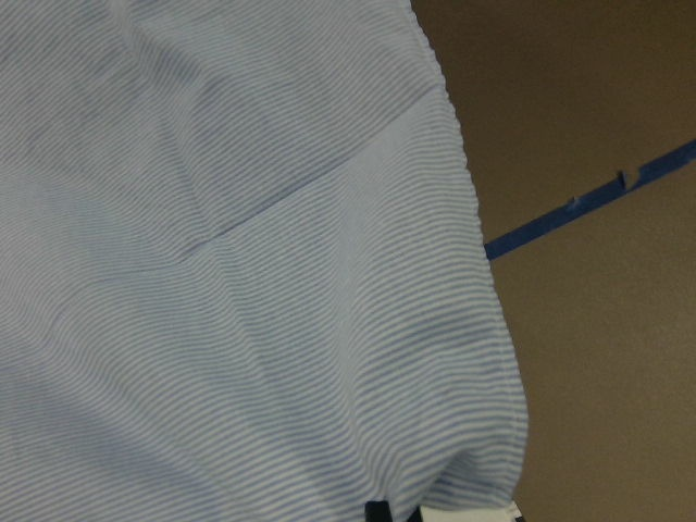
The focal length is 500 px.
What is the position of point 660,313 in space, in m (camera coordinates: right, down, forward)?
(0.171, 0.030, 0.276)

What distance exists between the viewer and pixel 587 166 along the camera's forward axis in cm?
26.5

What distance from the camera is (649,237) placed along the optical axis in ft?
0.88

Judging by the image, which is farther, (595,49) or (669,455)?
(669,455)

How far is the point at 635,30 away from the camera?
0.812 ft

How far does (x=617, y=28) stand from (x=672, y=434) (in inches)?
8.89

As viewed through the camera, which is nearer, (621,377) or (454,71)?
(454,71)

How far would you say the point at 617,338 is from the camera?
0.28 metres

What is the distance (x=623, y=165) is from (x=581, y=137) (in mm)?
27

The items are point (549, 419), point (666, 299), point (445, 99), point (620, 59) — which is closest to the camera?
point (445, 99)

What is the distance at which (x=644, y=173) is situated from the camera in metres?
0.26

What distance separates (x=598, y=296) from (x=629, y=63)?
122mm

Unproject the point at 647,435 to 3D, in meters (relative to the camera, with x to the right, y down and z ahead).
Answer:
(0.173, 0.102, 0.291)

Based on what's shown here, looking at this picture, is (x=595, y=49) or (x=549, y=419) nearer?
(x=595, y=49)

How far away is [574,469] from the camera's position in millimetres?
302

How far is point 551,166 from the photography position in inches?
10.52

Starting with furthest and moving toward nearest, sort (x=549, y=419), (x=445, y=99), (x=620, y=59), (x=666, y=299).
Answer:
1. (x=549, y=419)
2. (x=666, y=299)
3. (x=620, y=59)
4. (x=445, y=99)

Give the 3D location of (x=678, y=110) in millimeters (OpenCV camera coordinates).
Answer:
(166, -75, 253)

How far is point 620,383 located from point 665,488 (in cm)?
7.3

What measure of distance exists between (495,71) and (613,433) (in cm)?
21.7

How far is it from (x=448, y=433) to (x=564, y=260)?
157 millimetres

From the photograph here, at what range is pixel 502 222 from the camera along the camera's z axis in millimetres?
277

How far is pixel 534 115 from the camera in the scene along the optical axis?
26.2 centimetres
